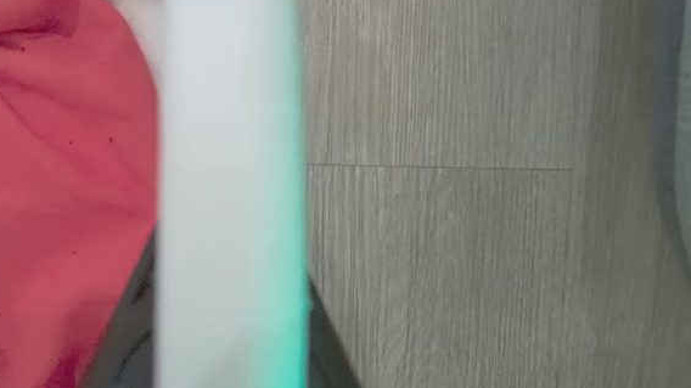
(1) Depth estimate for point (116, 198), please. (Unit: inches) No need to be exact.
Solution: 6
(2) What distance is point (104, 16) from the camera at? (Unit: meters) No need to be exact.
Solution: 0.16
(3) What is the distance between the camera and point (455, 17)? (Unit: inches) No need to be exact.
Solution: 14
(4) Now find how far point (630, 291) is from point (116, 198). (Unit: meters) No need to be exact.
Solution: 0.32
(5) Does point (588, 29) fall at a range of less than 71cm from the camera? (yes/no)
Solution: yes
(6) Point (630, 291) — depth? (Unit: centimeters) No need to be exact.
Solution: 38
